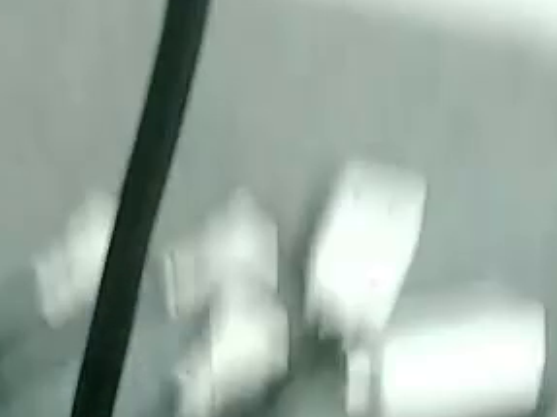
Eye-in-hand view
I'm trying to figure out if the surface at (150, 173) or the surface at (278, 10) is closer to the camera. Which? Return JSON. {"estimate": "surface at (150, 173)"}
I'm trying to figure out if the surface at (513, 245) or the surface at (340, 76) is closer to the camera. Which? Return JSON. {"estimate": "surface at (513, 245)"}
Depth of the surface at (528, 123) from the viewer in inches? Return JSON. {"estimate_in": 14.4}
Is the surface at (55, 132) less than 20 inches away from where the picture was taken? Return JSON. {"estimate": true}
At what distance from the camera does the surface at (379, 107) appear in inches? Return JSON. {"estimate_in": 14.3}
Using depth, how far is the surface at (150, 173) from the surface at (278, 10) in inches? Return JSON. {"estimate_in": 11.6}
